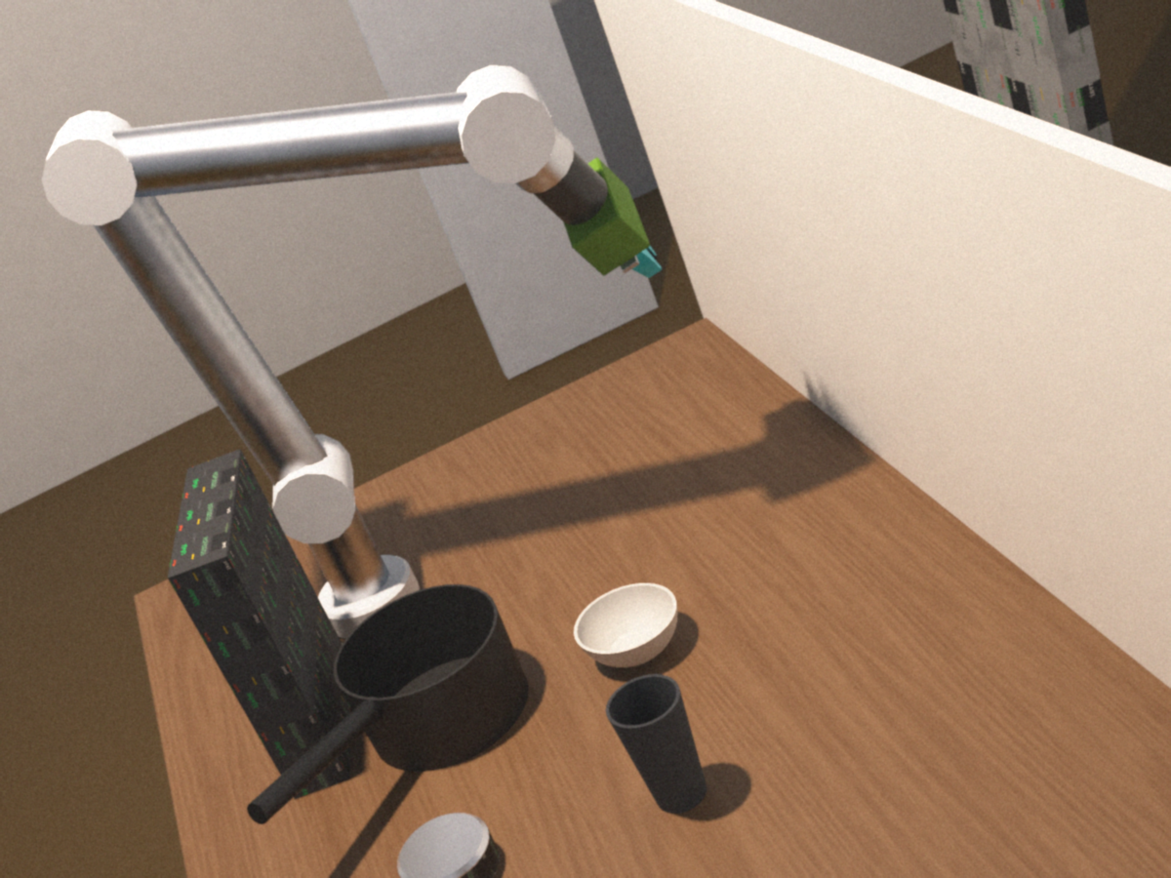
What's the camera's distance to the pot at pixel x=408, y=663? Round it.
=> 1.7 m from the camera.
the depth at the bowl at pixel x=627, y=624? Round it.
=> 1.7 m.
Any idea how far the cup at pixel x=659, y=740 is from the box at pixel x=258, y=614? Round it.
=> The distance is about 0.4 m.
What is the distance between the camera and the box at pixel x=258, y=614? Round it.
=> 1.5 m from the camera.
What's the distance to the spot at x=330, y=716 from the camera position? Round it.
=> About 1.6 m.
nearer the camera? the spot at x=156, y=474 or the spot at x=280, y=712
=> The spot at x=280, y=712 is nearer.
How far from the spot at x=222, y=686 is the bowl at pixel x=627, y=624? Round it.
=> About 0.5 m, straight-line.
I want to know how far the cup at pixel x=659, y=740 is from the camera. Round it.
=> The depth is 1.4 m.
